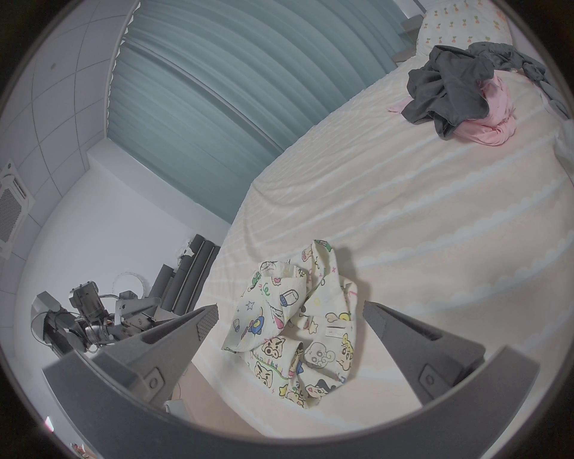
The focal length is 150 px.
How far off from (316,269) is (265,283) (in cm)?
9.2

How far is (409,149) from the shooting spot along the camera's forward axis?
10.25 inches

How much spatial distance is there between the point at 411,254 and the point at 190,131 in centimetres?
205.9

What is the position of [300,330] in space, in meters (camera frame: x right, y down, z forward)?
(0.023, 0.177, 0.241)

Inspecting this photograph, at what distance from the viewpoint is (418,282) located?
153 mm

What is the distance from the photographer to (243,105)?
45.59 inches

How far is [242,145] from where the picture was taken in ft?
4.890

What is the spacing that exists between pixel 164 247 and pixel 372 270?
250.5 cm

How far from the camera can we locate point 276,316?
0.752 ft

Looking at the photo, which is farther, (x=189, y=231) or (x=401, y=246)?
(x=189, y=231)

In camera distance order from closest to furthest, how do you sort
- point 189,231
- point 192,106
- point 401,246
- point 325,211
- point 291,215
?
1. point 401,246
2. point 325,211
3. point 291,215
4. point 192,106
5. point 189,231

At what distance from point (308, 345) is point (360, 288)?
124mm

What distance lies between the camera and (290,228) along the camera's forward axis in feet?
1.503

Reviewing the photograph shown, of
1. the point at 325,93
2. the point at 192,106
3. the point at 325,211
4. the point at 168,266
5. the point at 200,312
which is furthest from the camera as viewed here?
the point at 168,266

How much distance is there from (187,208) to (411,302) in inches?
105.45

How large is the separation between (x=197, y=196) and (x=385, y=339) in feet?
8.627

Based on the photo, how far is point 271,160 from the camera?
5.248 ft

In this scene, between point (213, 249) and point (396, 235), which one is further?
point (213, 249)

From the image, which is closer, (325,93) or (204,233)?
(325,93)

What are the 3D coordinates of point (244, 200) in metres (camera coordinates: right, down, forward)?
(-0.339, -0.237, 1.224)

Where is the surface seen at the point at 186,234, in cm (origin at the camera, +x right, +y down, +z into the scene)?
(-152.5, 6.6, 210.4)

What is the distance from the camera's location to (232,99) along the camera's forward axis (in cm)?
110.9

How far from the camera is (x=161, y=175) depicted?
190.5 centimetres
